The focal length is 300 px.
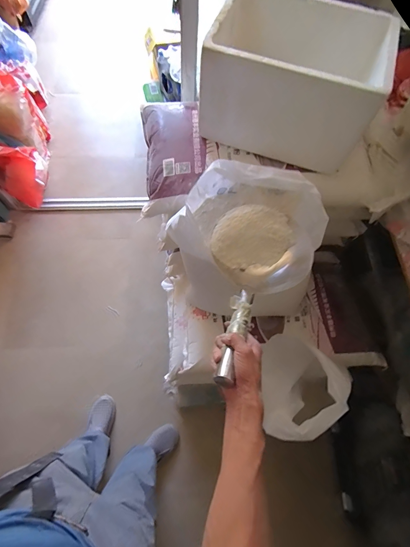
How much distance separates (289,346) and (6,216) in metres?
1.565

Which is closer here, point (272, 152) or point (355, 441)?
point (272, 152)

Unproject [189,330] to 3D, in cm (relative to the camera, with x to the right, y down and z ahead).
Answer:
(-6.0, 21.9, 114.4)

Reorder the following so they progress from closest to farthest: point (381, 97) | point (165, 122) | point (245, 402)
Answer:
point (245, 402)
point (381, 97)
point (165, 122)

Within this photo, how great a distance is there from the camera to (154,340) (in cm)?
144.4

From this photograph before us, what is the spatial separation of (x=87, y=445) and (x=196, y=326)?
0.539m

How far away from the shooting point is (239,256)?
71.8 centimetres

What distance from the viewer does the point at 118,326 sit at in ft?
5.006

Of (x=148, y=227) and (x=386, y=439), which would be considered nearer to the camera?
(x=386, y=439)

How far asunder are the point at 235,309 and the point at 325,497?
1.210 metres

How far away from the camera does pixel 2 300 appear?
4.918 ft

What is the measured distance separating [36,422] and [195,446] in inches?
27.41

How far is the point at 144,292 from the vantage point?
157.9 cm

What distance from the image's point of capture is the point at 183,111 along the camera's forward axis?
3.239 feet

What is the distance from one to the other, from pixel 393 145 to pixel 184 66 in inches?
28.88

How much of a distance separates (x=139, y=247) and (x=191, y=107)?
0.847 metres

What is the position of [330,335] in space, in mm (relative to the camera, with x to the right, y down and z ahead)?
(475, 233, 1141)

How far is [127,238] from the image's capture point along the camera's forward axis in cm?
166.6

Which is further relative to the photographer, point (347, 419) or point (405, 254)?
point (347, 419)

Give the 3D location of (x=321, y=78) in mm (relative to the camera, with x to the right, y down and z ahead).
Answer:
(262, -437, 659)

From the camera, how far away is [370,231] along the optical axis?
139.5 cm

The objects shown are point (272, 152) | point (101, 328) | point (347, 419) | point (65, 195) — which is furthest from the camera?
point (65, 195)

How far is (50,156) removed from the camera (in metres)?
1.786
